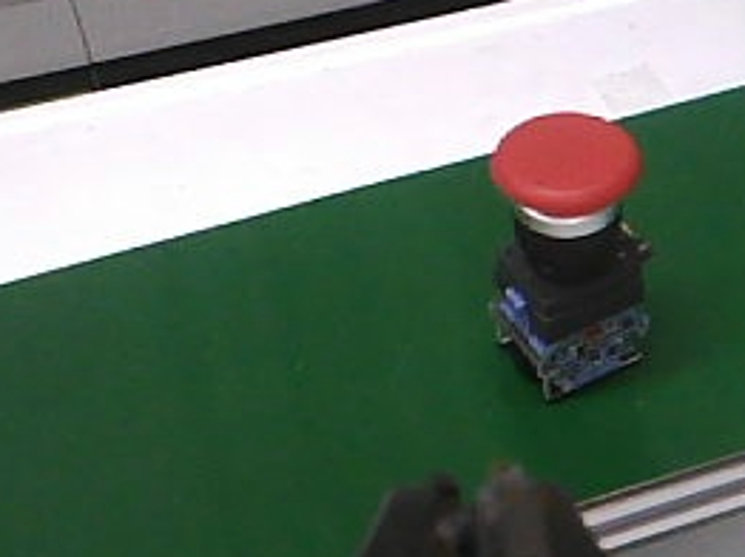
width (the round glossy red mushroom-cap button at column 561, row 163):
0.037 metres
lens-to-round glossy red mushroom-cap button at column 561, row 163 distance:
0.348 metres
